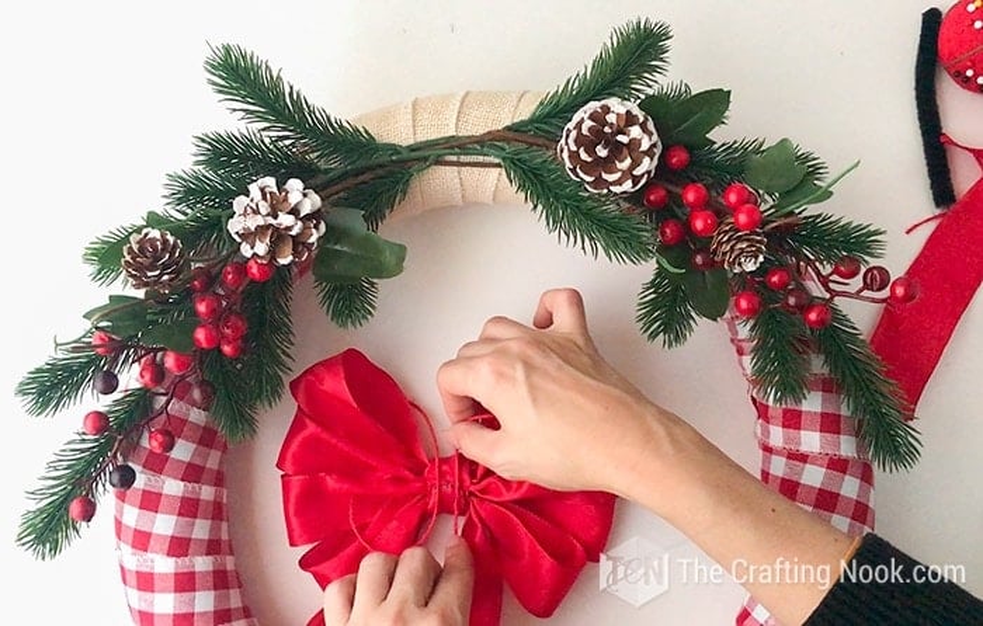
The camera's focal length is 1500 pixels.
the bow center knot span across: 2.1 cm
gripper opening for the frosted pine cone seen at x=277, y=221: 4.5 cm
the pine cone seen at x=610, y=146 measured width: 4.6 cm
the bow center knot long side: 3.0 cm
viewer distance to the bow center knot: 78.2 cm
